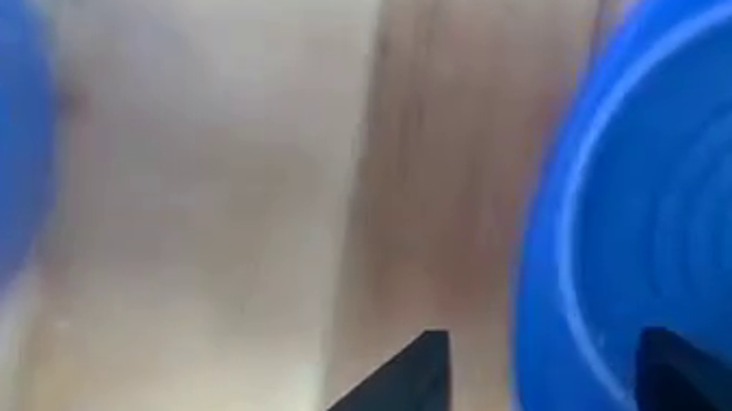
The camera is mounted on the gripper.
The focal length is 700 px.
Input: Give the depth of the point at (x=520, y=156) relative to the camera. I need it in mm.
Output: 125
Input: What distance is the point at (x=176, y=200) from the camera at? I need it in mm.
Output: 129
Input: Please tell me the depth of the point at (x=393, y=215) as seen from the camera. I need it in mm.
Output: 128
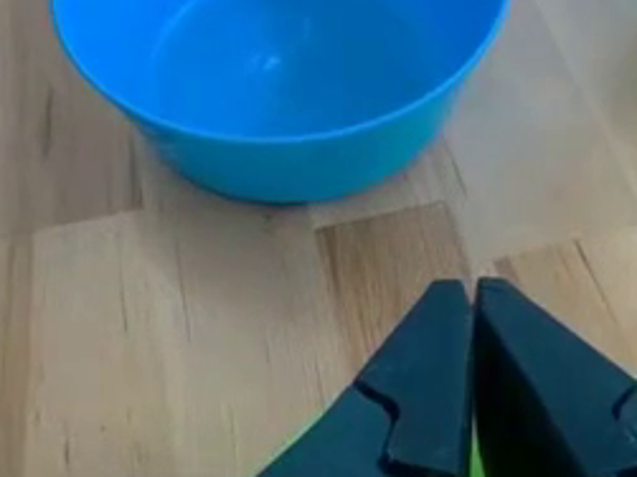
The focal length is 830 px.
Input: Give the depth of the point at (x=36, y=239) relative to the camera. I need it in mm.
Output: 232
Input: What distance is the point at (x=404, y=346) from the camera at? I need it in mm.
Output: 83
Input: Please tell me the depth of the point at (x=36, y=285) as seen from the camera. I need it in mm.
Output: 225
